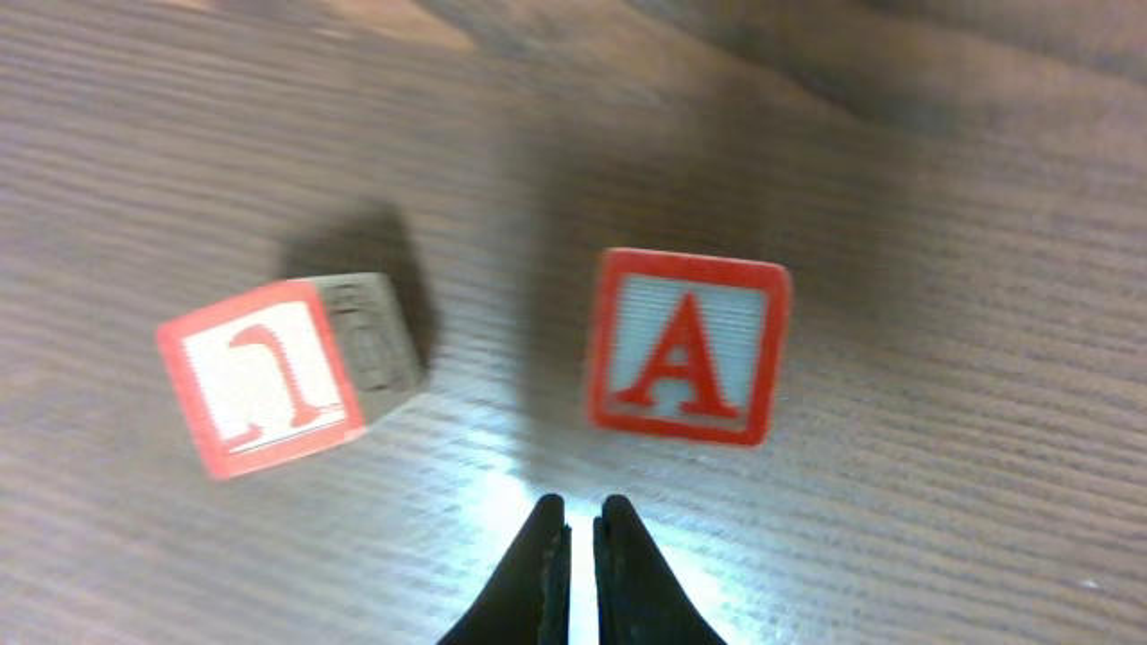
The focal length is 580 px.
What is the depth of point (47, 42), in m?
0.133
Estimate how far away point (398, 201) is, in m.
0.127
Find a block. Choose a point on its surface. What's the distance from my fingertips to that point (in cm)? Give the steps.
Where the fingertips would meet: pixel (572, 529), depth ≈ 9.5 cm
Block: pixel (690, 310), depth ≈ 9.2 cm
Ahead = object depth - fingertip depth = 9.2 - 9.5 = -0.3 cm
Right of the fingertips ≈ 1.9 cm
Down from the fingertips ≈ -3.6 cm
Total distance = √(ahead² + right² + down²) = √((-0.3)² + 1.9² + (-3.6)²) = 4.1 cm
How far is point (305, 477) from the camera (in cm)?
13.8
